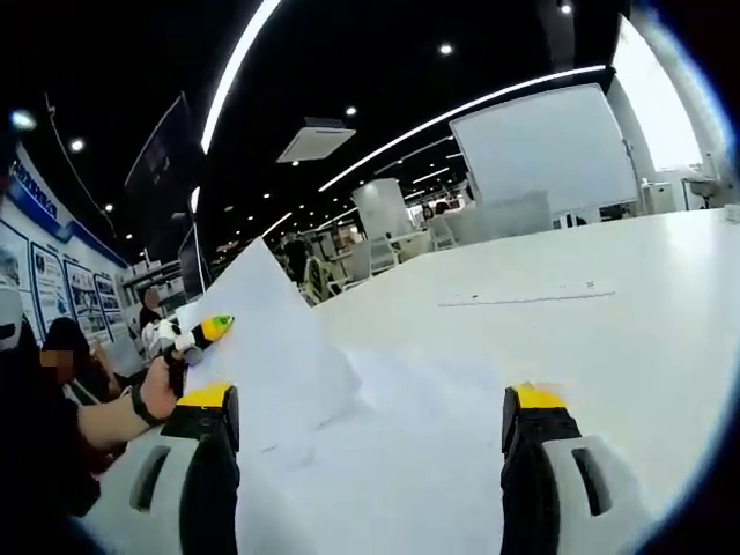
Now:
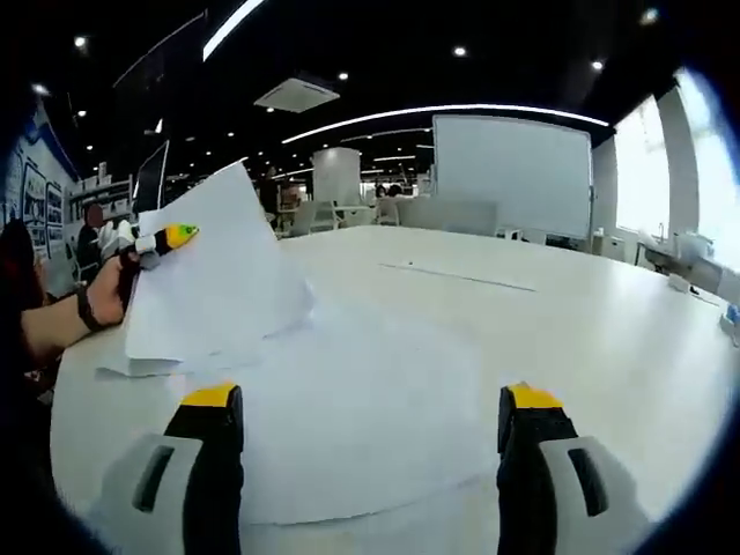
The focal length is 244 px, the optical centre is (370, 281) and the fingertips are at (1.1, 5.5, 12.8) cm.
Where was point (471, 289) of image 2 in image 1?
[541, 315]
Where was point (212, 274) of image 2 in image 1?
[254, 365]
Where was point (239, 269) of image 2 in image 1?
[280, 357]
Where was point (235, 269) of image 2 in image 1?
[276, 358]
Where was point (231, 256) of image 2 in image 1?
[270, 343]
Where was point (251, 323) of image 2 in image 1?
[300, 411]
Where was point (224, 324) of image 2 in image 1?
[276, 416]
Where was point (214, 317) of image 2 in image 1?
[264, 409]
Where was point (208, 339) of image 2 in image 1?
[261, 434]
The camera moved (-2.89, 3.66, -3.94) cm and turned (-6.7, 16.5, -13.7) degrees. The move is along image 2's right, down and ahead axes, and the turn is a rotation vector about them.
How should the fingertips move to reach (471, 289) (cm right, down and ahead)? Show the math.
Match in image 1: (541, 315)
Lens distortion: too large to triangulate
Estimated depth ≈ 34.4 cm
Right of the camera ≈ 15.1 cm
Down from the camera ≈ 1.3 cm
Offset = (right, down, depth) − fingertips = (15.1, 1.3, 34.4) − (1.1, 5.5, 12.8) = (14.0, -4.2, 21.6) cm
Would closing now pinch that exact spot? no
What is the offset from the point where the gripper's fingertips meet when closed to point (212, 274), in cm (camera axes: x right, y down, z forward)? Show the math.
Match in image 1: (254, 365)
Lens distortion: too large to triangulate
Estimated depth ≈ 25.0 cm
Right of the camera ≈ -19.1 cm
Down from the camera ≈ -0.8 cm
Offset = (right, down, depth) − fingertips = (-19.1, -0.8, 25.0) − (1.1, 5.5, 12.8) = (-20.2, -6.3, 12.2) cm
Would closing now pinch that exact spot? no
